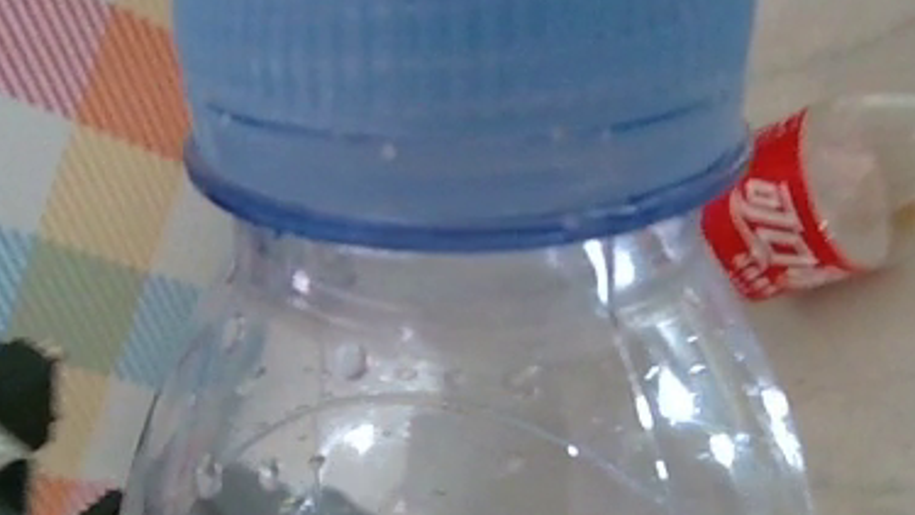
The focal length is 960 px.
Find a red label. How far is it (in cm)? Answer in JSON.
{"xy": [762, 228], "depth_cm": 33.3}
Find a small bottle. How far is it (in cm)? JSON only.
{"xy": [850, 184], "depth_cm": 33.2}
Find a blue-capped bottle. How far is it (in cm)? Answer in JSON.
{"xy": [433, 50], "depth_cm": 6.9}
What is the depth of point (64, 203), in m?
0.692
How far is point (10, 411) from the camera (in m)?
0.144
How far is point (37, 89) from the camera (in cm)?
66.2
